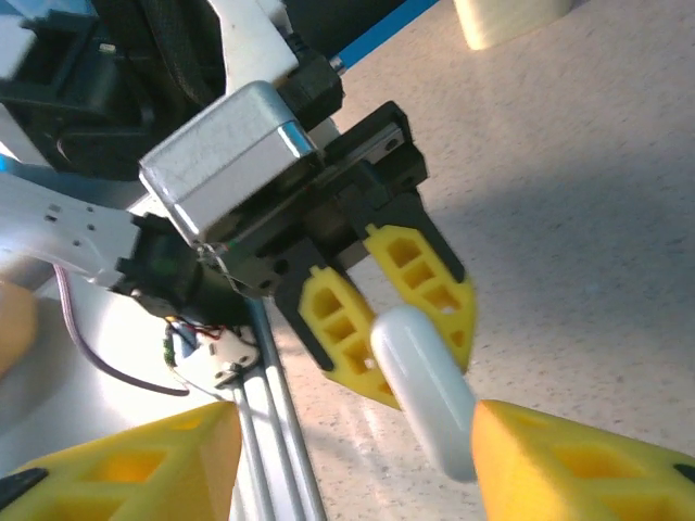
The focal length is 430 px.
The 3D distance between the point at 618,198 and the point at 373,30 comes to 17.8in.
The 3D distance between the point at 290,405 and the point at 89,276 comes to 8.7in.
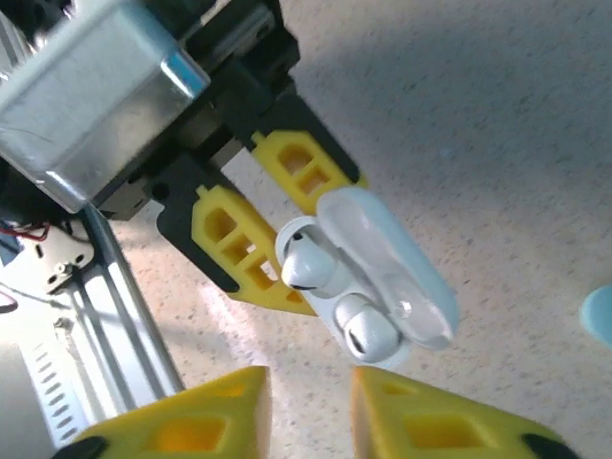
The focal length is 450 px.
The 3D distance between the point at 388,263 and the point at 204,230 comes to 2.5in.
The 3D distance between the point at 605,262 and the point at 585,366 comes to 2.8in.
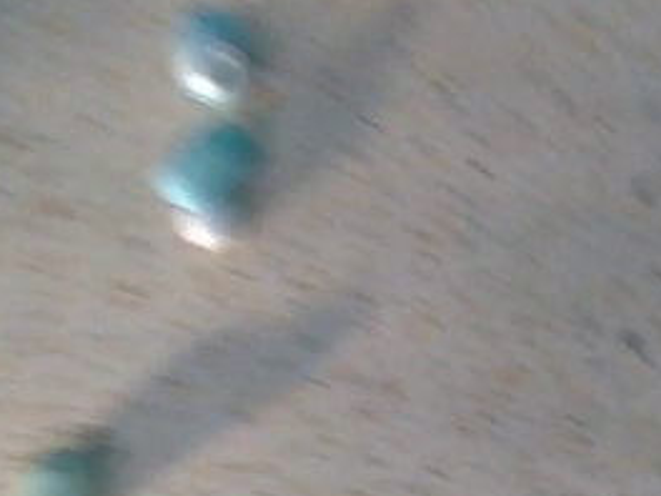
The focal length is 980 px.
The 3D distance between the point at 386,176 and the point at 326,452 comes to 2.4in.
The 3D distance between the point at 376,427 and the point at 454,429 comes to 0.6in.
